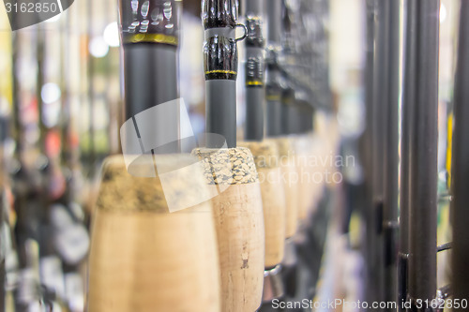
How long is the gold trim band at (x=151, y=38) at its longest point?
1.3 cm
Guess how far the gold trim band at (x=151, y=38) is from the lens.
14.0 cm
